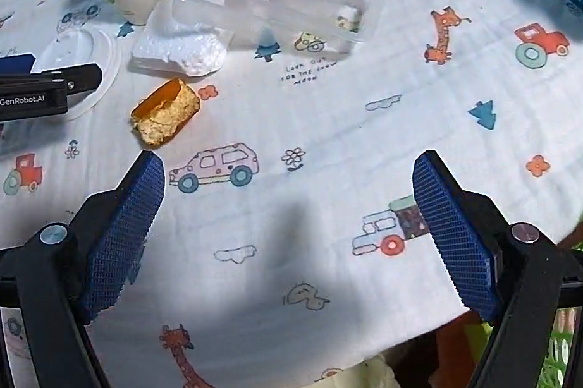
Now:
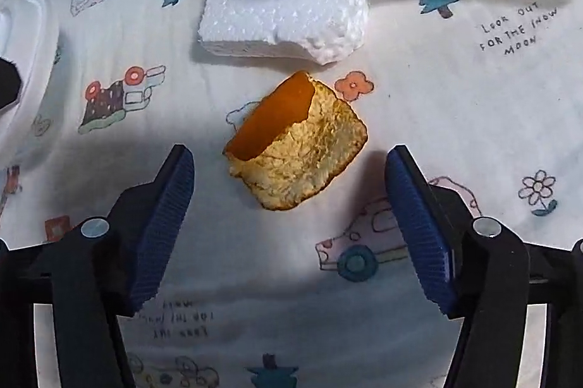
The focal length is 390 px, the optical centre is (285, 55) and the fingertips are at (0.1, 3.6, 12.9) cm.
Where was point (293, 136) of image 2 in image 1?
[167, 111]
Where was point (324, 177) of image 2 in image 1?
[177, 133]
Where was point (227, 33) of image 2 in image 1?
[145, 54]
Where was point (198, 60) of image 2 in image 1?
[131, 70]
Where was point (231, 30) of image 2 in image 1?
[147, 52]
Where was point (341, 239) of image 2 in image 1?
[183, 169]
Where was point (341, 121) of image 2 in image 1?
[195, 108]
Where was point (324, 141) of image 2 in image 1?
[183, 117]
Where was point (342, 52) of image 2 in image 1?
[201, 71]
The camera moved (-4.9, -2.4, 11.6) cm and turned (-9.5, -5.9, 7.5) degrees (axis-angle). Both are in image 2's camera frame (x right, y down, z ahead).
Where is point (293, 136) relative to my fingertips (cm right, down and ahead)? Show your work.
In image 1: (167, 111)
Lens distortion: small
Without the rotation = (167, 111) rotated by (9.5, 5.9, -7.5) degrees = (215, 57)
Parallax in y = 57 − 136 = -79 px
Pixels from centre = 57 − 55 = 2 px
Depth = (focal length × move down − pixels from centre × move ahead) ÷ parallax = (390 × (-2.4) − 2 × 11.6) ÷ (-79) = (-936 − 23.2) ÷ (-79) = -959.2 ÷ (-79) = 12.1 cm
Right of the camera = (x − centre x) × depth ÷ focal length = (293 − 285) × 12.1 ÷ 390 = 0.2 cm
Down from the camera = (y − centre y) × depth ÷ focal length = (136 − 55) × 12.1 ÷ 390 = 2.5 cm
Offset = (right, down, depth) − fingertips = (0.2, 2.5, 12.1) − (0.1, 3.6, 12.9) = (0.1, -1.1, -0.8) cm
Between the fingers? maybe
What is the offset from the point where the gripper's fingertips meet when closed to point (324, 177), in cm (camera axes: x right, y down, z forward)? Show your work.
In image 1: (177, 133)
Lens distortion: small
Without the rotation = (177, 133) rotated by (9.5, 5.9, -7.5) degrees = (227, 77)
Parallax in y = 77 − 177 = -100 px
Pixels from centre = 77 − 55 = 22 px
Depth = (focal length × move down − pixels from centre × move ahead) ÷ parallax = (390 × (-2.4) − 22 × 11.6) ÷ (-100) = (-936 − 255.2) ÷ (-100) = -1191.2 ÷ (-100) = 11.9 cm
Right of the camera ≈ 1.2 cm
Down from the camera ≈ 3.9 cm
Offset = (right, down, depth) − fingertips = (1.2, 3.9, 11.9) − (0.1, 3.6, 12.9) = (1.1, 0.3, -1.0) cm
Between the fingers? yes
